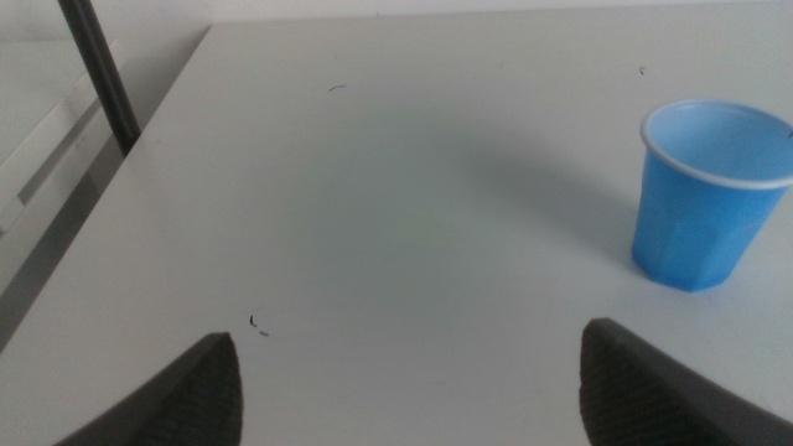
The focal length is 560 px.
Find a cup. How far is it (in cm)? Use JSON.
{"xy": [711, 192], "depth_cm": 24.1}
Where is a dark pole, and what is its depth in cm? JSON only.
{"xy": [100, 68], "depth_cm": 39.2}
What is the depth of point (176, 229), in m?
0.349
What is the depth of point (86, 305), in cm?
30.4
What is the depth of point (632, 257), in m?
0.309
